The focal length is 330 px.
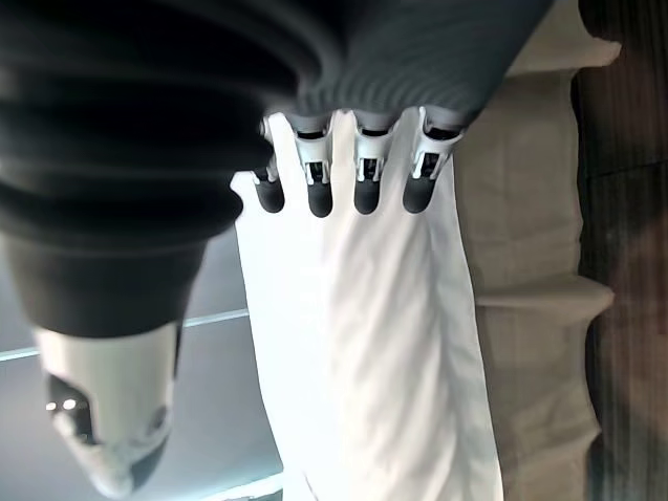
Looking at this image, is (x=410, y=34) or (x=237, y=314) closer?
(x=410, y=34)

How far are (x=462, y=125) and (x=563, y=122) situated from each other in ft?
1.288

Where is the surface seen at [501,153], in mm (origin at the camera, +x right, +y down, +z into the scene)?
(187, -108, 387)

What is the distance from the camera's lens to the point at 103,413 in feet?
0.227

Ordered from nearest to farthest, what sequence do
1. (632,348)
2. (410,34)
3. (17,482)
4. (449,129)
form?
(410,34)
(449,129)
(632,348)
(17,482)

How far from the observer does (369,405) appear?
0.354 m

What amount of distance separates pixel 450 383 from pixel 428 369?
32 mm

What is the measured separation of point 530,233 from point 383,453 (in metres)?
0.302

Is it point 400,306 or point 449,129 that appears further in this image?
point 400,306

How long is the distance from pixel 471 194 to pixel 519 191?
0.065 meters

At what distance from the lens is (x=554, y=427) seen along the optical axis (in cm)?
42.3

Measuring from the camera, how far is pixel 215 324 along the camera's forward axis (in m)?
1.531

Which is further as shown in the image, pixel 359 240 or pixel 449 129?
pixel 359 240

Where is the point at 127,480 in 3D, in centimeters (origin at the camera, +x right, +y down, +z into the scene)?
(-5.3, 5.9, 8.0)

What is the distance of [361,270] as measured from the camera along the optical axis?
33.9 centimetres

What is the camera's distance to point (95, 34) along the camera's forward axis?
0.142 ft

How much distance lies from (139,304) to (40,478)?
73.31 inches

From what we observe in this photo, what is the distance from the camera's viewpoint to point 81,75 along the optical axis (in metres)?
0.046

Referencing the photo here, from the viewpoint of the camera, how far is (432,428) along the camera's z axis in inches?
13.22

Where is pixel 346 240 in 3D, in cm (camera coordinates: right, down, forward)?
(1.3, -1.0, 34.2)

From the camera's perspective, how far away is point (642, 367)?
558mm

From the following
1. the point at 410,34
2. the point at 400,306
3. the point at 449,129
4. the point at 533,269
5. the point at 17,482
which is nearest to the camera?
the point at 410,34

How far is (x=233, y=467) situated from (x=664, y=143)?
1935mm
